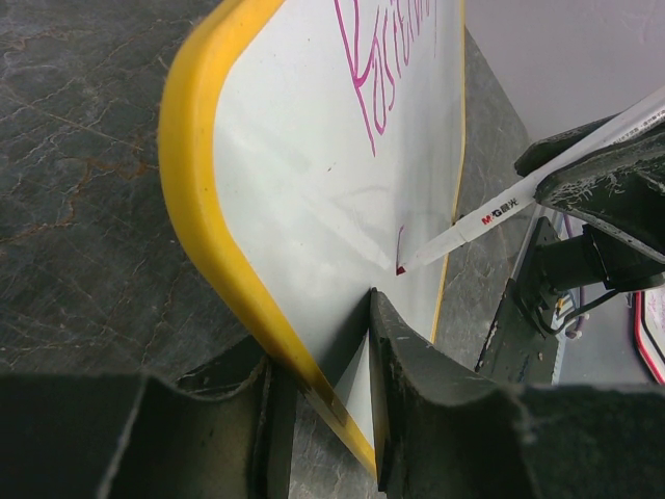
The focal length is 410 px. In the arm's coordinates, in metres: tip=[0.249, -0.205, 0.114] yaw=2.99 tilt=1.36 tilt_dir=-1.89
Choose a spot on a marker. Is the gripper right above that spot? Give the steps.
Marker: at (645, 114)
Where the gripper would land: (332, 303)
Offset right in the picture ≈ 0.064 m
Offset up in the picture ≈ 0.055 m
Picture right, in the arm's axes = (cos(yaw), sin(yaw)) = (cos(2.99), sin(2.99)) = (-0.989, 0.151)
Picture up, in the arm's axes = (-sin(yaw), cos(yaw)) = (-0.151, -0.989)
Move = offset right · picture right + offset up · picture up = 0.064 · (-0.989, 0.151) + 0.055 · (-0.151, -0.989) = (-0.072, -0.045) m
Goal = tip + move = (0.249, -0.205) + (-0.072, -0.045) = (0.177, -0.250) m
Length of the move = √((-0.072)² + (-0.045)²) = 0.085 m
Lined up (within 0.02 m)? 0.085 ≥ 0.02, so no
